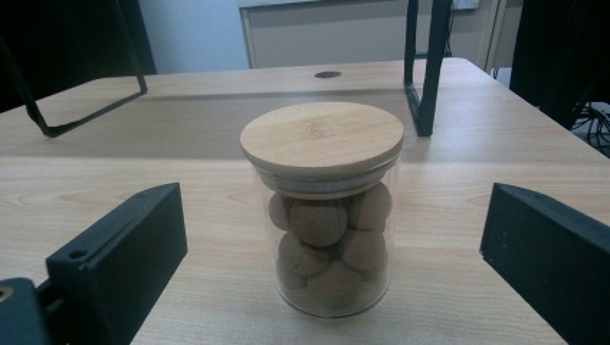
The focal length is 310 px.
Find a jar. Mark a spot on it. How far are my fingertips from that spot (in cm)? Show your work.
Where the fingertips would meet: pixel (329, 190), depth ≈ 11.2 cm
Jar: pixel (321, 147), depth ≈ 13.8 cm
Forward = object depth - fingertip depth = 13.8 - 11.2 = 2.6 cm
Right of the fingertips ≈ -0.1 cm
Down from the fingertips ≈ -1.7 cm
Distance = √(forward² + right² + down²) = √(2.6² + (-0.1)² + (-1.7)²) = 3.1 cm
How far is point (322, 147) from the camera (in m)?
0.138
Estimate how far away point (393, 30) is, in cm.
147.0
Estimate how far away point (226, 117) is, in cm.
41.8
